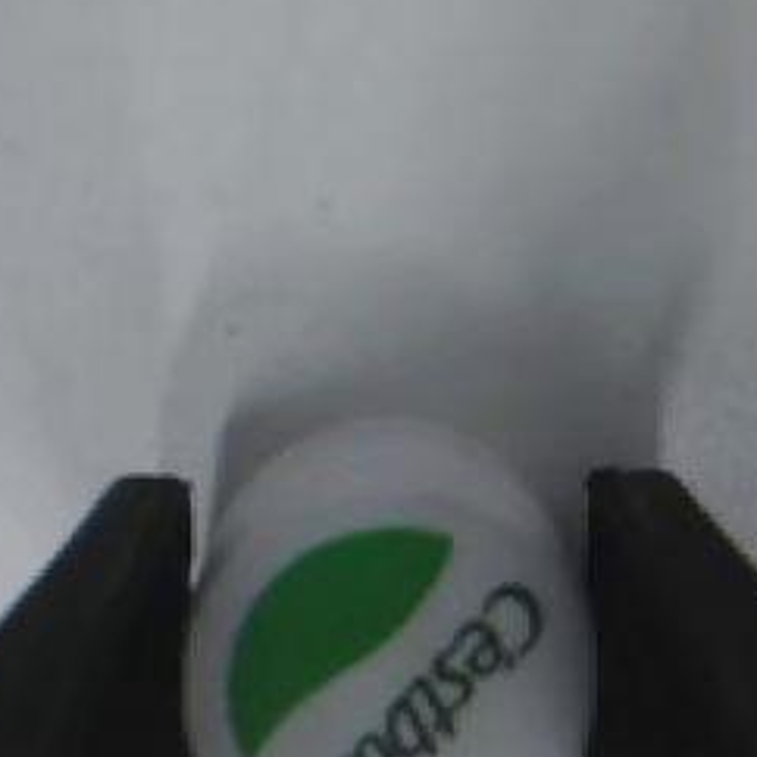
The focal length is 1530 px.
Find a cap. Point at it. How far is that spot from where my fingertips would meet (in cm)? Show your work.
Where the fingertips would meet: pixel (395, 596), depth ~ 12.1 cm
Cap: pixel (383, 649), depth ~ 10.6 cm
Forward = object depth - fingertip depth = 10.6 - 12.1 = -1.5 cm
Right of the fingertips ~ -0.1 cm
Down from the fingertips ~ 0.0 cm
Distance = sqrt(forward**2 + right**2 + down**2) = sqrt((-1.5)**2 + (-0.1)**2 + 0.0**2) = 1.5 cm
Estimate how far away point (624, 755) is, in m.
0.11
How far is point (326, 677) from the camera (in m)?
0.11
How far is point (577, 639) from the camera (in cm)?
10.6
